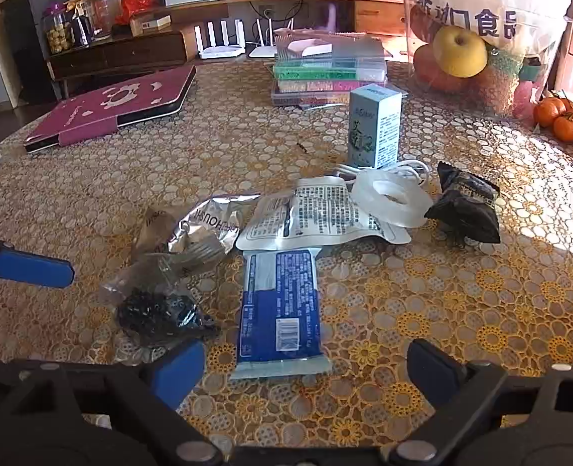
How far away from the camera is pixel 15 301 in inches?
9.32

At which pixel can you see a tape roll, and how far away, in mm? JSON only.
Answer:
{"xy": [389, 200], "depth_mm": 250}

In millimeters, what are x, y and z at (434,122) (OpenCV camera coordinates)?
(162, -124, 378)

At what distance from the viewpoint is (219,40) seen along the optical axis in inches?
69.45

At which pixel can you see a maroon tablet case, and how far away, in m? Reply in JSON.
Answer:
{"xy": [115, 109], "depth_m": 0.440}

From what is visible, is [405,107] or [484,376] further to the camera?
[405,107]

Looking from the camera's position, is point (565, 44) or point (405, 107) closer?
point (405, 107)

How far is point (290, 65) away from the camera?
403 mm

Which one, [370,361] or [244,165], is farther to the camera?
[244,165]

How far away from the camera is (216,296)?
0.744 feet

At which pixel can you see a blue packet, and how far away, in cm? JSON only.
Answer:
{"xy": [278, 310], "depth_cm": 19.7}

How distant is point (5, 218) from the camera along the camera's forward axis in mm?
325

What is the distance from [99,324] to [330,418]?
0.155 meters

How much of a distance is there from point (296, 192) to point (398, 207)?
0.241 feet

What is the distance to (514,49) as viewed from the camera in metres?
0.321

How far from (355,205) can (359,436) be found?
148 millimetres

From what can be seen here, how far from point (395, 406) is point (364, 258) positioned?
0.102m

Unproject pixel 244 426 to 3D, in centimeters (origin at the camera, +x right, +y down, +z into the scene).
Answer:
(-2.2, 9.3, 16.4)

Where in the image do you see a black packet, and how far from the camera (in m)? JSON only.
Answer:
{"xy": [466, 210], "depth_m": 0.227}

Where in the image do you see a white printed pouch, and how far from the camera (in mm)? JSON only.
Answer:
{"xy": [316, 215], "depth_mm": 247}

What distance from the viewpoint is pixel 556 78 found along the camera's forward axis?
119.6 cm

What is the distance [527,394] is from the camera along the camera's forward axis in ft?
0.222

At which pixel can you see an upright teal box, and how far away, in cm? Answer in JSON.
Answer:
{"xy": [375, 124], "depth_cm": 27.0}
